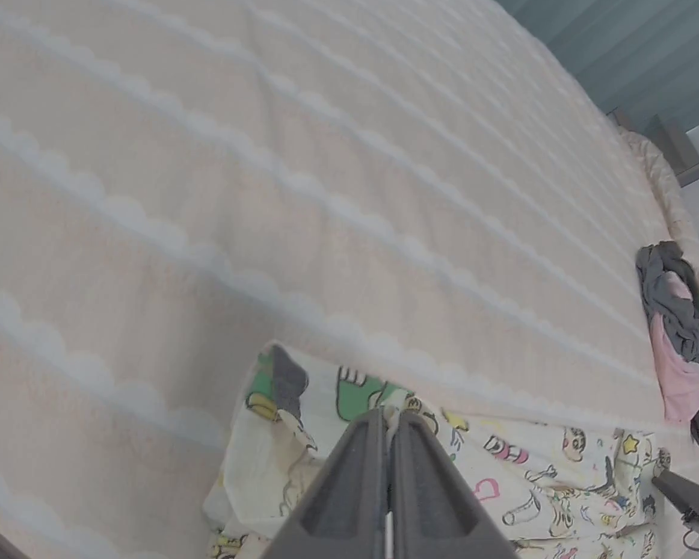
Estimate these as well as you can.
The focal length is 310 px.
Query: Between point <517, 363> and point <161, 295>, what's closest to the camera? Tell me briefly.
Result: That's point <161, 295>.
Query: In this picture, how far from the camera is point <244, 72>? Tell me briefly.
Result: Point <244, 72> sits about 8.4 inches away.
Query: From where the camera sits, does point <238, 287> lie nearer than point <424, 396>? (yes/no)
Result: yes
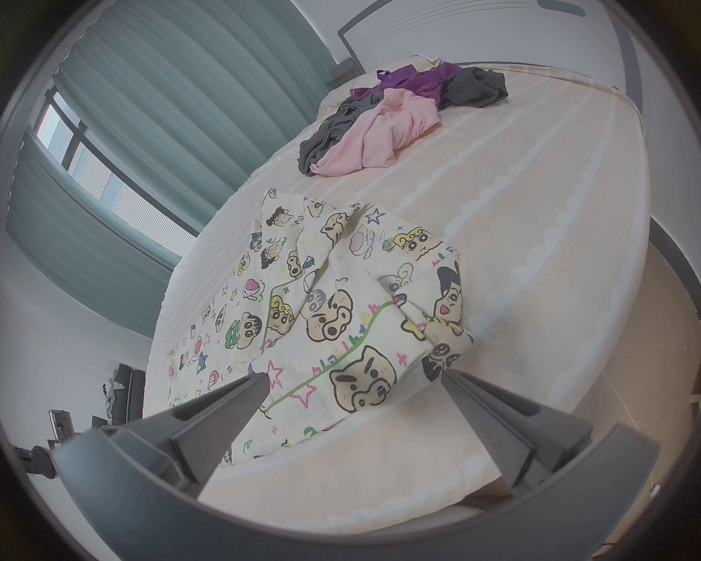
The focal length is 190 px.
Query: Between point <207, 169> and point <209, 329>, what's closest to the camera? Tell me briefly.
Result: That's point <209, 329>.
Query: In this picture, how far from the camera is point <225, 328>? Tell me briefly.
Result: Point <225, 328> sits about 11.2 inches away.
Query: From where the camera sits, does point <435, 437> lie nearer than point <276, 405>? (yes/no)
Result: yes
